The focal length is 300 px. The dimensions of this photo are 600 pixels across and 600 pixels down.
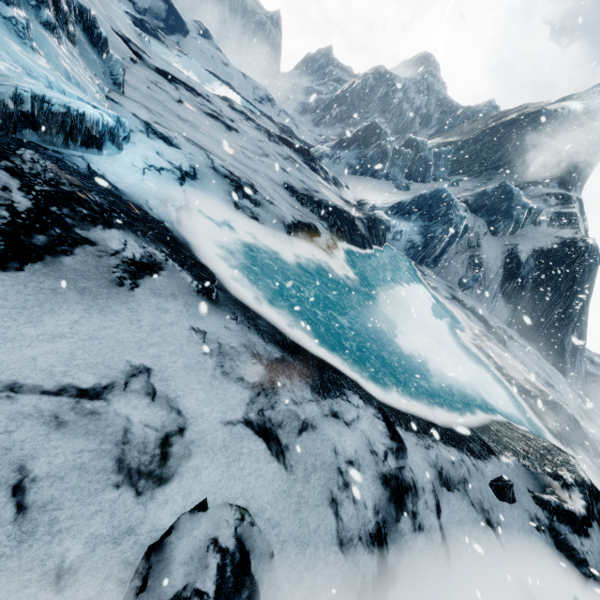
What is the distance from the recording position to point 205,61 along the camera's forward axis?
1743 inches

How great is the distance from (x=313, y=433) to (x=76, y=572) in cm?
245

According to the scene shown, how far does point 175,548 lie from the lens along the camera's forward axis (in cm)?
239

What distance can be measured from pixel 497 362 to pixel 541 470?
8.33 m

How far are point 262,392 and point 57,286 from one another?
2.52 metres

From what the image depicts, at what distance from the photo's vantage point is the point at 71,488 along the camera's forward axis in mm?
2229

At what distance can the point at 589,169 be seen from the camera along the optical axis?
39.3m

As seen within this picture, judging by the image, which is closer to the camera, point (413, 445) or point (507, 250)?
point (413, 445)

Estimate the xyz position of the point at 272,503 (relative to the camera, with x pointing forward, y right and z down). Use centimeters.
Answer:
(305, -28, 207)

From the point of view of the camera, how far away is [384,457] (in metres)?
4.32

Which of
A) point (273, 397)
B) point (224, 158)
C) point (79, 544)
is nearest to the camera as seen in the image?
point (79, 544)

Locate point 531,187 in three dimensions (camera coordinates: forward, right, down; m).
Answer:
(36.53, 28.14, -13.76)

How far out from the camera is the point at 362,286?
11344 mm

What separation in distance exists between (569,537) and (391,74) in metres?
91.3

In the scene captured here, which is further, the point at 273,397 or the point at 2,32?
the point at 2,32

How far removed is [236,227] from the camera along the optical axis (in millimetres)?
8188

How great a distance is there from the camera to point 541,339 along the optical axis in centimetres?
2759

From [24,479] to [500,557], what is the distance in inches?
255

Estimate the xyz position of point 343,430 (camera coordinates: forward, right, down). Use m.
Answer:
(4.12, 0.60, 1.79)

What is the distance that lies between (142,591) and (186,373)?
5.75ft

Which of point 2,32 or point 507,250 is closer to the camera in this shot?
point 2,32

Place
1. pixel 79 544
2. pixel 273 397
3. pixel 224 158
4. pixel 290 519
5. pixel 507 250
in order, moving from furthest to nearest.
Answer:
1. pixel 507 250
2. pixel 224 158
3. pixel 273 397
4. pixel 290 519
5. pixel 79 544

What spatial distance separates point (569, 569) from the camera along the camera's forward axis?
18.5 feet
